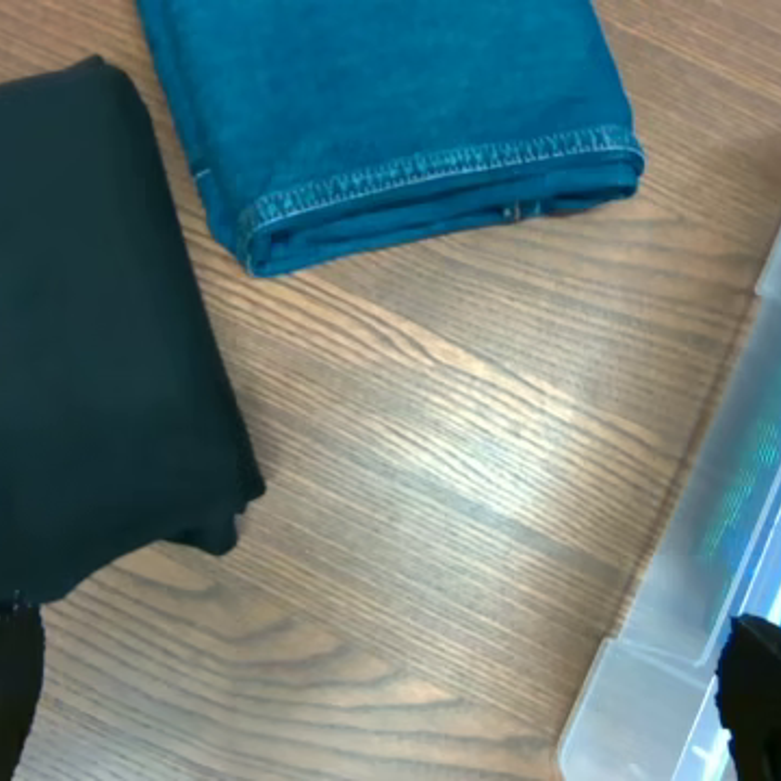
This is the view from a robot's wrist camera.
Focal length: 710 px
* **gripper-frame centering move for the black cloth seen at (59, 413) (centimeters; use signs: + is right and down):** (-13.9, 7.1)
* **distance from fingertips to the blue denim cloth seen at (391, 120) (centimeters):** 27.5
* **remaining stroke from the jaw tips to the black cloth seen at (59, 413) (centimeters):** 20.0
